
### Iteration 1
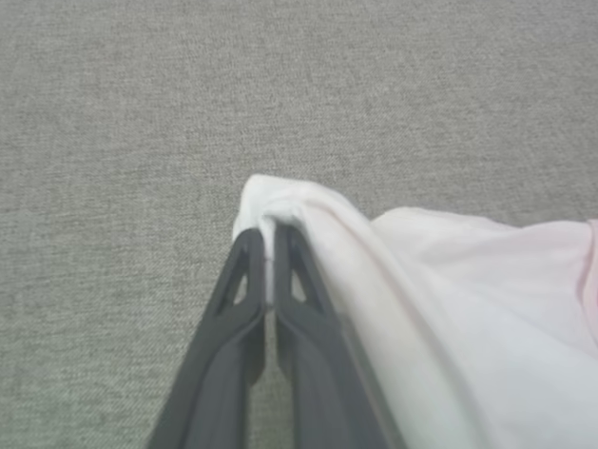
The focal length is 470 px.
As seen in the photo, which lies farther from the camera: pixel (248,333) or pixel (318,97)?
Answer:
Pixel (318,97).

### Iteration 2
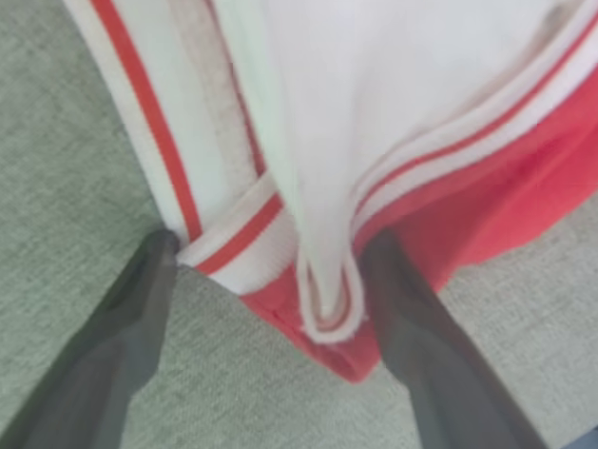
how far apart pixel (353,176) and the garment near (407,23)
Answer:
Roughly 1 in.
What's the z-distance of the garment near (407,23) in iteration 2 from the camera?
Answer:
Roughly 3 in.
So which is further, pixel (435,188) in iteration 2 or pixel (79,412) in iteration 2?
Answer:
Pixel (435,188) in iteration 2.
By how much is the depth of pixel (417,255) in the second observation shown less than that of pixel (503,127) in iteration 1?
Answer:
3 in.
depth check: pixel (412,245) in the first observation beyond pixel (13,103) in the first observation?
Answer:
No.
